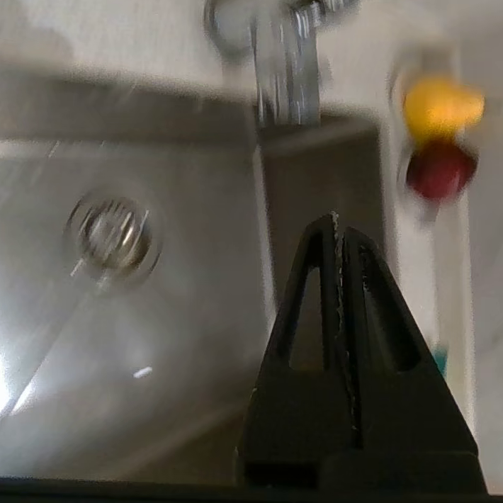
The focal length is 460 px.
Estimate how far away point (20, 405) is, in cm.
46.8
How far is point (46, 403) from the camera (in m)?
0.487
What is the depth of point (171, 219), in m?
0.601
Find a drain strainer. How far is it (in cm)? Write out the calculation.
Location: (110, 231)
Endpoints: (106, 194), (118, 282)
Size in the image = √((118 − 106)² + (282 − 194)²) = 89 px
Actual size ≈ 10.5 cm
Distance = focal length × actual size ÷ size in the image = 460 × 10.5 ÷ 89 = 54.3 cm
